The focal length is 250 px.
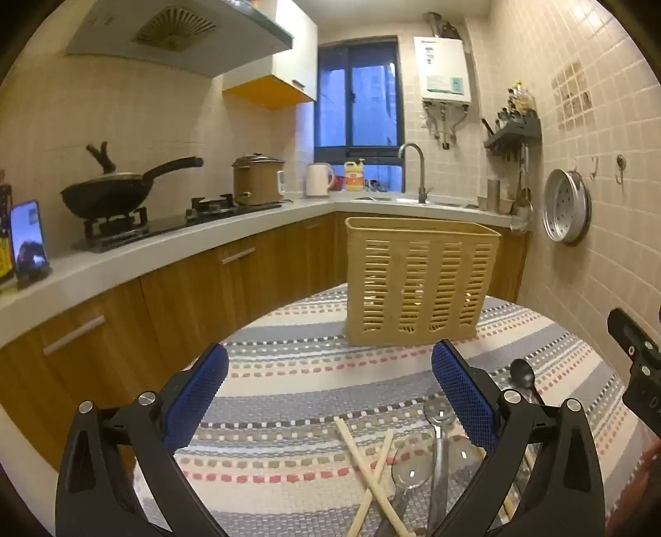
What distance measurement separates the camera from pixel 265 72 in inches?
37.90

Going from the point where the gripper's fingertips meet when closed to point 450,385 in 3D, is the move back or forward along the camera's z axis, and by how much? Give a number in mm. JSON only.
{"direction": "back", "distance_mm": 44}

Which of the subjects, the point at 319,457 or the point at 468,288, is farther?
the point at 468,288

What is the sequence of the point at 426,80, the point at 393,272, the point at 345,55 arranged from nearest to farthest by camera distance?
1. the point at 393,272
2. the point at 426,80
3. the point at 345,55

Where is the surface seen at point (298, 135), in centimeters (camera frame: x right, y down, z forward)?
(-23.0, -98.1, 160.7)

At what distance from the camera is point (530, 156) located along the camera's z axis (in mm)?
864

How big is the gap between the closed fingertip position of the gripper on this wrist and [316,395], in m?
0.14

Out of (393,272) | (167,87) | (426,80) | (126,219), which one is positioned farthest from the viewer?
(426,80)

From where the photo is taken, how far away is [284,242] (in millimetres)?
889

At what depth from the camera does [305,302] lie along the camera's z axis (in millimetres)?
414

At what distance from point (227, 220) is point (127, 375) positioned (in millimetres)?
473

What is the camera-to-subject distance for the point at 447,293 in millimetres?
281

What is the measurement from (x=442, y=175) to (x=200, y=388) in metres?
1.85

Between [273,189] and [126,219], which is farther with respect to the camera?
[273,189]

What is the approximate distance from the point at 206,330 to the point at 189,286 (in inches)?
5.20

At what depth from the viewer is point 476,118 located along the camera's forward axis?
1303 millimetres

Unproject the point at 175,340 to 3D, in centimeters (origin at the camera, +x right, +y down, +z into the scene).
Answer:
(-35.0, 15.1, 48.3)

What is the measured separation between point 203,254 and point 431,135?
1.67 m

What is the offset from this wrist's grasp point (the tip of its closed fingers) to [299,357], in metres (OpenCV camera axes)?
(-0.037, 0.064, 0.161)

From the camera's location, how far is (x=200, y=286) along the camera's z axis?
1.800 feet

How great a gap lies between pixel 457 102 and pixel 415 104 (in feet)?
1.03

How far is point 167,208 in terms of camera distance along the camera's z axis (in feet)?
3.17

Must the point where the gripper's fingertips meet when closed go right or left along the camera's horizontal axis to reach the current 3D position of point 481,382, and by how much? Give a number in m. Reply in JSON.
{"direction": "right", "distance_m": 0.052}

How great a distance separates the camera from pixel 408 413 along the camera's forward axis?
207mm

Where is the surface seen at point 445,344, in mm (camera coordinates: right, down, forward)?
(49, 30, 98)

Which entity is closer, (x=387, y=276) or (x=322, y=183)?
(x=387, y=276)

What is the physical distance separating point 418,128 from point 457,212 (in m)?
0.84
